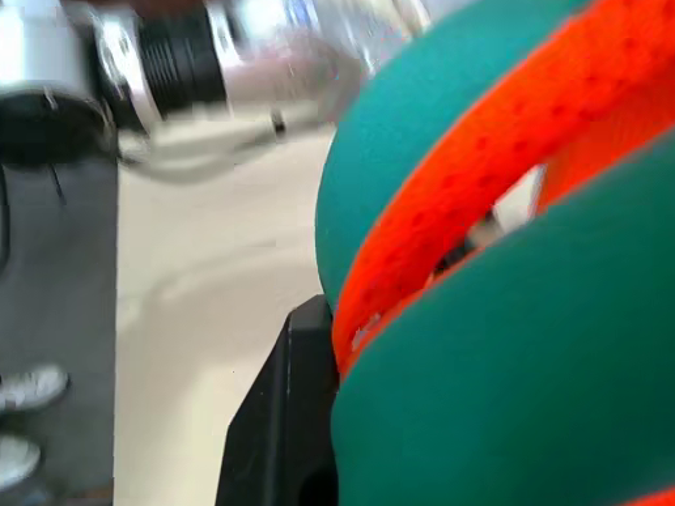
Seen from the camera, the spot at pixel <243, 411> lies at a depth of 2.7 in.
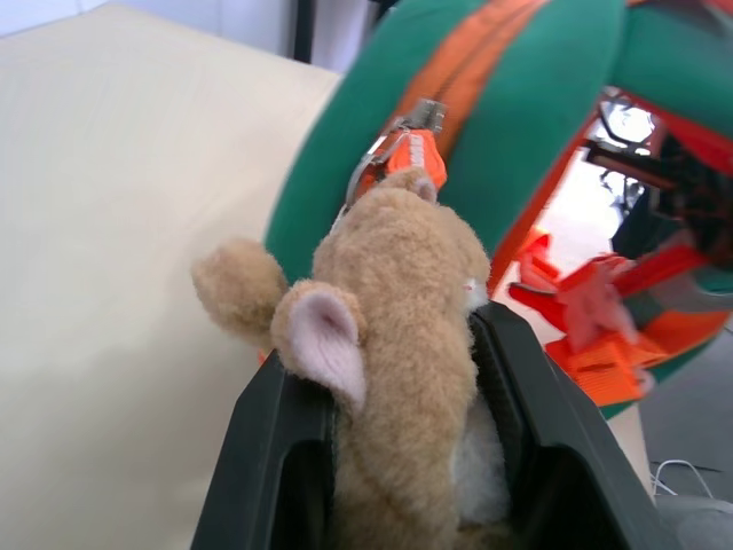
Seen from the camera, the spot at pixel <412, 233> lies at a depth of 2.9 in.
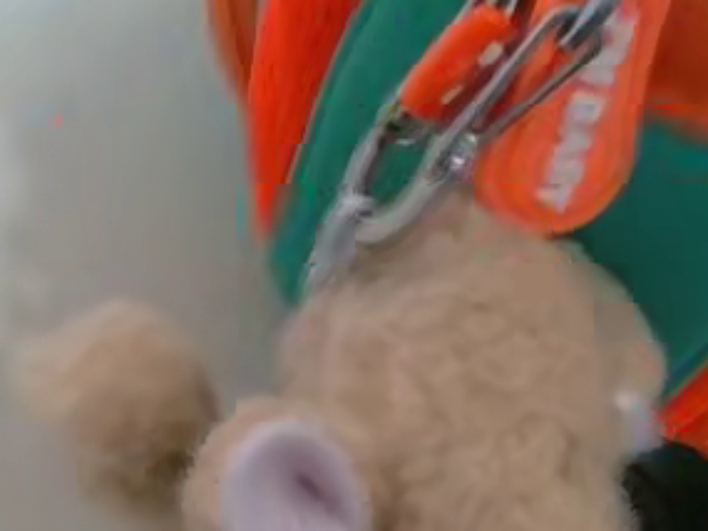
Seen from the camera, the spot at pixel <224, 475> lies at a depth of 2.5 in.
